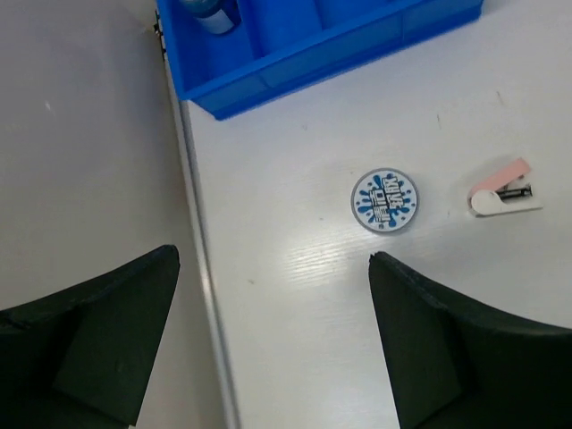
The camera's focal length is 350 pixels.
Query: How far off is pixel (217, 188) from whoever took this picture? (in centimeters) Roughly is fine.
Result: The depth is 46 centimeters.
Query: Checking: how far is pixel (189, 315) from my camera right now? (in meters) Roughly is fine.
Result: Pixel (189, 315) sits about 0.44 meters away.
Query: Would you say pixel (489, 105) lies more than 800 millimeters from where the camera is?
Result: No.
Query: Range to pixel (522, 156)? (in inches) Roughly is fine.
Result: Depth: 14 inches.
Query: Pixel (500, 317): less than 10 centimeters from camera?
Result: Yes.
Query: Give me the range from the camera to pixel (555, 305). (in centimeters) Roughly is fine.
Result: I'd say 34 centimeters.
